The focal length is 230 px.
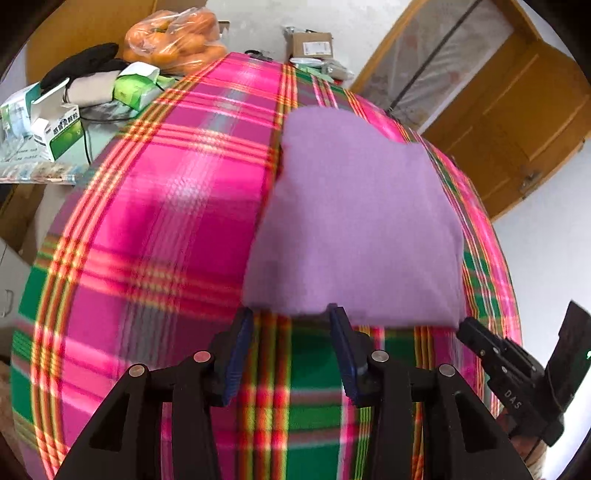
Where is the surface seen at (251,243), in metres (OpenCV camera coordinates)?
(-0.029, -0.007, 0.153)

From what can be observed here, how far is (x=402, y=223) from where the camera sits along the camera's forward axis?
0.541 feet

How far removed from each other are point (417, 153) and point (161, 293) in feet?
0.997

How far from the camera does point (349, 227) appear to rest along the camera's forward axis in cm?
13.6

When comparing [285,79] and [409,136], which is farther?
[409,136]

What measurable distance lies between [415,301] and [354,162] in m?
0.117

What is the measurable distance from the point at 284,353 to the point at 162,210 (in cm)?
12.4

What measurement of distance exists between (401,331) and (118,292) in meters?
0.208

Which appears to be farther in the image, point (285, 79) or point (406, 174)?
point (285, 79)

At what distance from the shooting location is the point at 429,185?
0.222 m

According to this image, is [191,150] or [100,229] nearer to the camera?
[100,229]

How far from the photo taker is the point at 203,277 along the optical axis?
0.426 ft

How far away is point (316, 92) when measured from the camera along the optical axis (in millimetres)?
332

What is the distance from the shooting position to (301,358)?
131mm

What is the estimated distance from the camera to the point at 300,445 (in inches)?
4.07

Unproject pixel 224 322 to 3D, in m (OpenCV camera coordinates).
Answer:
(-0.041, 0.040, 0.124)

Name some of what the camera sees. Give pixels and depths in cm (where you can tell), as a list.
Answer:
- plaid cloth (155, 229): 13.0 cm
- small green-and-white boxes (59, 129)

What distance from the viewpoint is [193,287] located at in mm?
125
